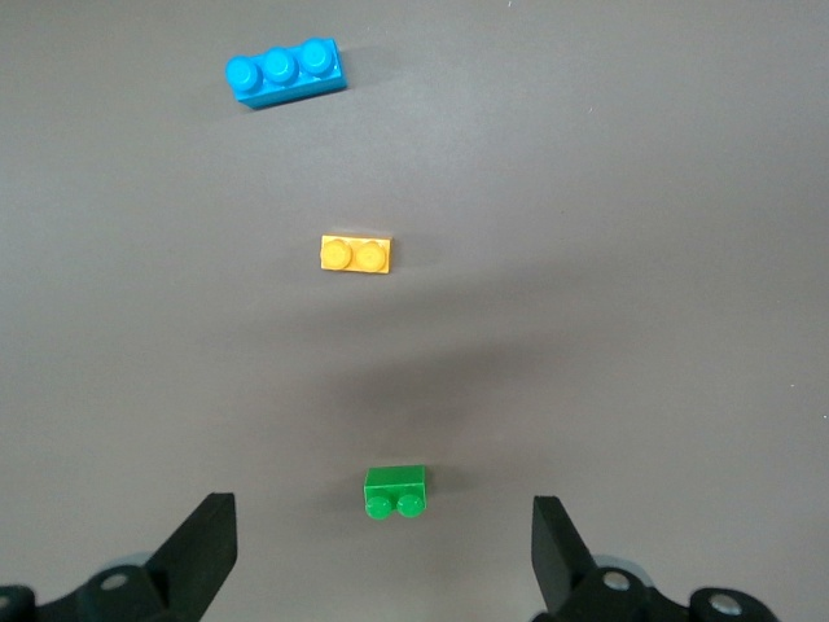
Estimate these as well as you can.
Prompt: Point the gripper at the yellow block: going by the camera picture, up or down?
Response: up

Prompt: What's the remaining forward stroke to the yellow block? Answer in m. Roughly is fine. Just the number.
Response: 0.30

Prompt: Is the green two-stud brick located at (393, 489) at a distance of less than 0.8 metres from the tips of the gripper fingers? Reply YES or NO.
Response: YES.

Prompt: left or right to line up w/ the blue three-stud brick located at (286, 74)?
Response: left

